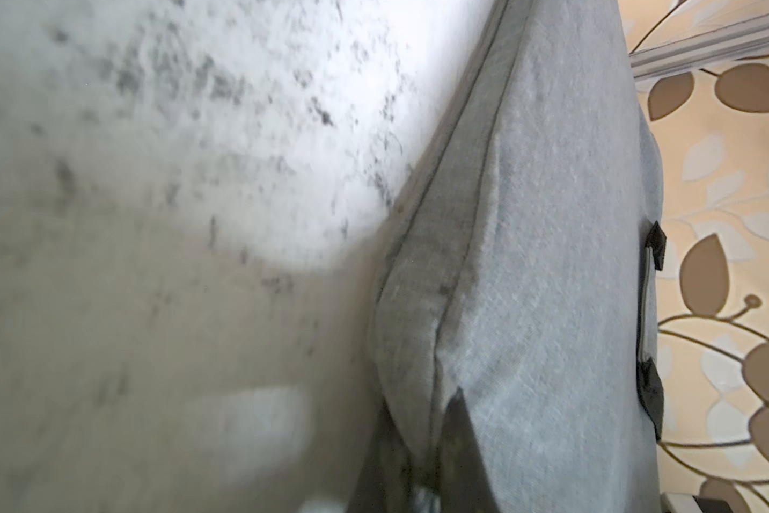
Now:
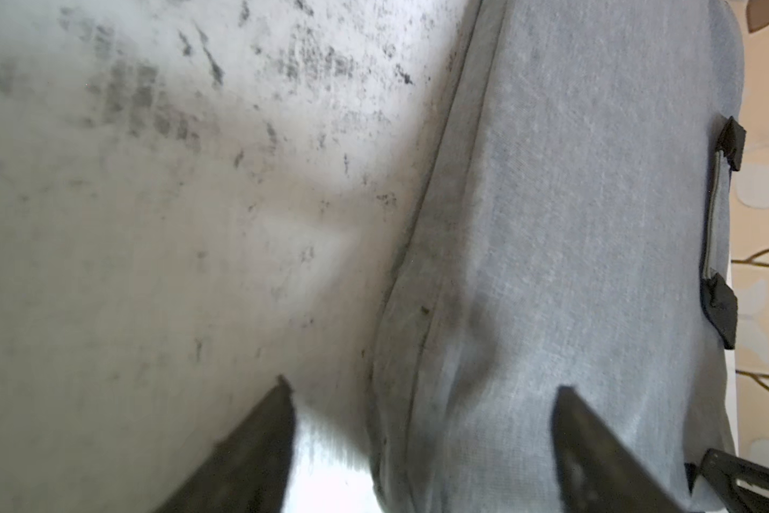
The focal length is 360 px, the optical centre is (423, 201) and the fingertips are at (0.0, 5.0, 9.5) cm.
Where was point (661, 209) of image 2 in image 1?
[619, 279]
